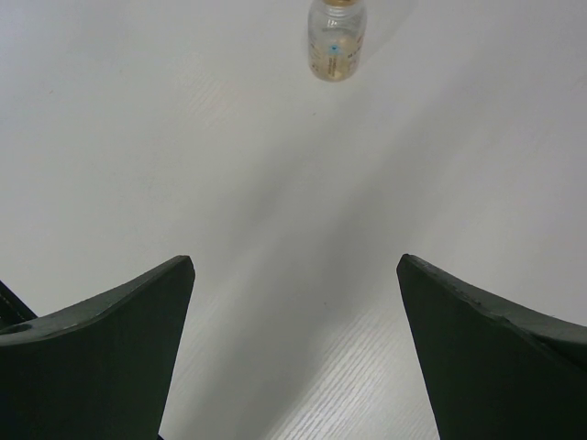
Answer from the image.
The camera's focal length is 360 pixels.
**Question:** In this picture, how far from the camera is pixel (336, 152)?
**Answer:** Estimated at 34.5cm.

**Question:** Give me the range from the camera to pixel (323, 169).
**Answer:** 34.2cm or so.

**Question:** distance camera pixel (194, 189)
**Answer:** Looks like 34.4cm.

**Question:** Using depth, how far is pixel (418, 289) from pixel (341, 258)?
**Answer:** I'd say 19.8cm.

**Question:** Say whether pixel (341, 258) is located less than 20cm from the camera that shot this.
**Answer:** No

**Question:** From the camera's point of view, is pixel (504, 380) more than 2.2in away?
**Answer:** Yes

